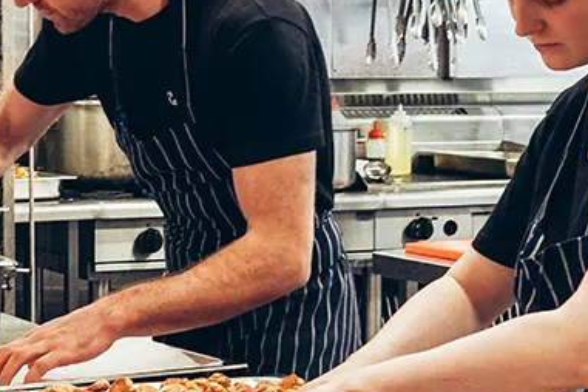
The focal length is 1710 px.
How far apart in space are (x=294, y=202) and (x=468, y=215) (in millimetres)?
3277

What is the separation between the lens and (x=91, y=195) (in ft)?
17.7

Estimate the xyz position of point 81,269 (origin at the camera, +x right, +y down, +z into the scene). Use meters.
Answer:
(-0.67, 0.23, 5.34)

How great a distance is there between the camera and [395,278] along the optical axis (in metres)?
4.83

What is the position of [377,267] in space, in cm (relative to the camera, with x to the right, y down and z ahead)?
(24, 21, 494)

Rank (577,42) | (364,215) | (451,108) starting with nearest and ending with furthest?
(577,42)
(364,215)
(451,108)

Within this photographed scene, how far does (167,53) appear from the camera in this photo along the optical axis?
2913 millimetres

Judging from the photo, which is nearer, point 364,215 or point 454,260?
point 454,260

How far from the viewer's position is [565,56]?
6.73ft

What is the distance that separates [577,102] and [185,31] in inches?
34.1

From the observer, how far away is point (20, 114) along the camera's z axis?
3.28 meters

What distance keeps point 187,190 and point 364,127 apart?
11.4 feet

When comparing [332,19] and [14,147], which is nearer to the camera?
[14,147]

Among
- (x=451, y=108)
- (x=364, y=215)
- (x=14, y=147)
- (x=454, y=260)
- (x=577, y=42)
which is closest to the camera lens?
(x=577, y=42)

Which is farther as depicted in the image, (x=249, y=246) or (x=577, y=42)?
(x=249, y=246)

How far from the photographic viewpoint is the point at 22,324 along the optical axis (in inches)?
130

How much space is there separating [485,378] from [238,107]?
106cm

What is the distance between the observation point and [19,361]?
2430mm

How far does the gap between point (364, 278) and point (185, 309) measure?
3071mm

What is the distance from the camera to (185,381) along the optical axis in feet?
7.74

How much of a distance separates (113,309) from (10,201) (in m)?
1.88

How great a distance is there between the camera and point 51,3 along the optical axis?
2815 mm

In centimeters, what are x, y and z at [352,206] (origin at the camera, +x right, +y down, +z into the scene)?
(19, 3, 564)
